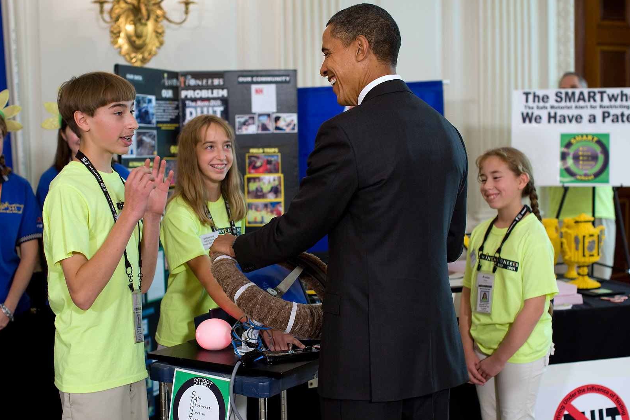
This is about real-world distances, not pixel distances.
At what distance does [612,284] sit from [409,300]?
268cm

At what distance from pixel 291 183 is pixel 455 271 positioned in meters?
1.32

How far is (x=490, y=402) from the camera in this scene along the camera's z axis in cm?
256

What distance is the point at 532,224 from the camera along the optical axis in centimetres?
247

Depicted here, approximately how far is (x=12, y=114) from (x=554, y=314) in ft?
9.84

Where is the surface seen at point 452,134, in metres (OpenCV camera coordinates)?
(0.36, -0.20, 1.61)

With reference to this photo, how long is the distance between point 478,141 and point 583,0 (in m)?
1.77

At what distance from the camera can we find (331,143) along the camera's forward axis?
57.9 inches

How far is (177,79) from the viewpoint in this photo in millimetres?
4184

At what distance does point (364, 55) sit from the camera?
156 centimetres

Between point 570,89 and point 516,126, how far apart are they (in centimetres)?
45

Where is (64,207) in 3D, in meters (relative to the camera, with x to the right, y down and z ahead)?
(-0.70, -0.01, 1.67)

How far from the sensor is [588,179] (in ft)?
14.1

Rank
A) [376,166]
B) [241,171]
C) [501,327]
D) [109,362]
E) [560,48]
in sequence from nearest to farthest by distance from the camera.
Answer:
[376,166], [109,362], [501,327], [241,171], [560,48]

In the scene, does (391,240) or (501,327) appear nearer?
(391,240)

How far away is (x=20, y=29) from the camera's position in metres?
4.12

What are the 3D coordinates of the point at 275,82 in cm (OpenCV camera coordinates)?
(-28, -89, 421)

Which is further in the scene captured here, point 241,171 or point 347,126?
point 241,171

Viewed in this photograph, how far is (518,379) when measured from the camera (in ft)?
7.99

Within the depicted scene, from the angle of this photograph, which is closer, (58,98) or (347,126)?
(347,126)

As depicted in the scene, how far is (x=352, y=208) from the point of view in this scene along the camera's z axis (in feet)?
4.90

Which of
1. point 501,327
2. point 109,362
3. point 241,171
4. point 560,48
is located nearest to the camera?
point 109,362

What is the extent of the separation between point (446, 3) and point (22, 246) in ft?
12.4
